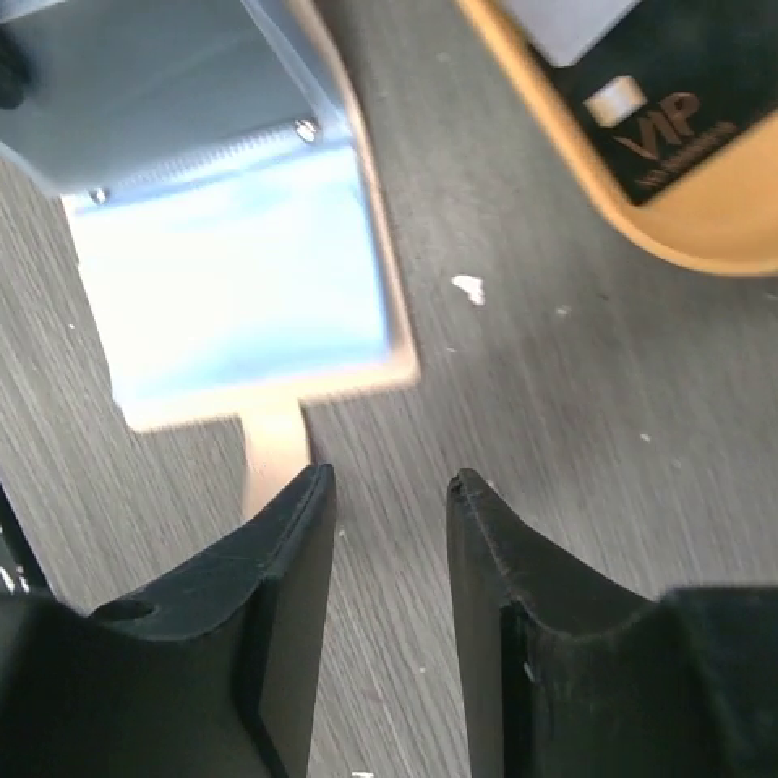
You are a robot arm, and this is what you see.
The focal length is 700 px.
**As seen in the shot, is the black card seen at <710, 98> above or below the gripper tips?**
Above

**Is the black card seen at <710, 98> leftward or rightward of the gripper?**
Right

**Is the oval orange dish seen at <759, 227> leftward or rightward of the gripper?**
Right

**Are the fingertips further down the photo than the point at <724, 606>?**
No

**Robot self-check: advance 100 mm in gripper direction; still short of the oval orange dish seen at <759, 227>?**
No

